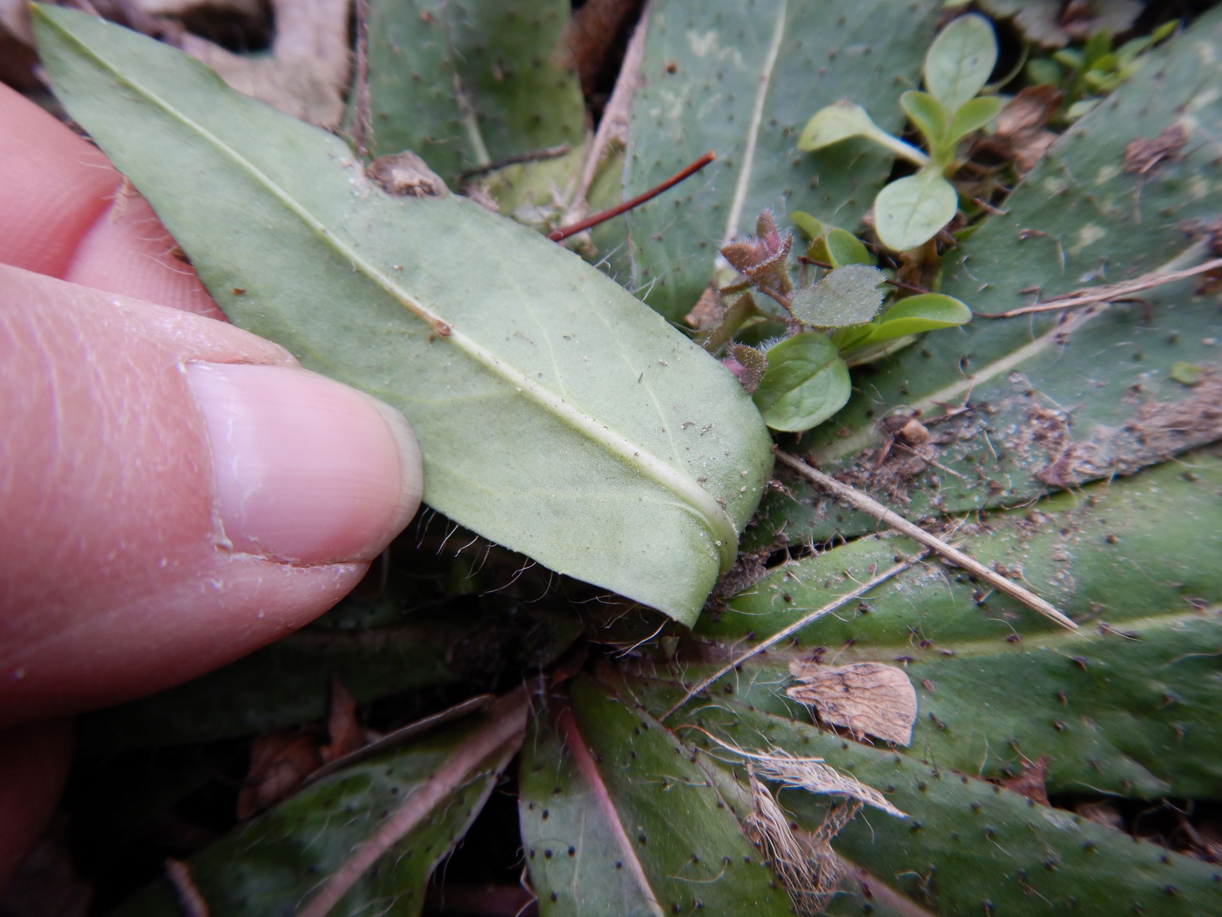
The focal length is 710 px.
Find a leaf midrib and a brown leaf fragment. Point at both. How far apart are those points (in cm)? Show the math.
Leaf midrib: at (460, 340), depth: about 5.1 cm
Brown leaf fragment: at (858, 697), depth: about 4.8 cm
Gap in the image plane: about 3.7 cm
Depth gap = 5.1 - 4.8 = 0.3 cm
Straight-line distance = sqrt(gap in the image plane^2 + depth gap^2) = sqrt(3.7^2 + 0.3^2) = 3.7 cm
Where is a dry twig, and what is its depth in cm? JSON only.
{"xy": [925, 539], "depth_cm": 4.9}
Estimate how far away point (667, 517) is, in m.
0.047
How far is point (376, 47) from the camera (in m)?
0.059
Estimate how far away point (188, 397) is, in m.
0.044
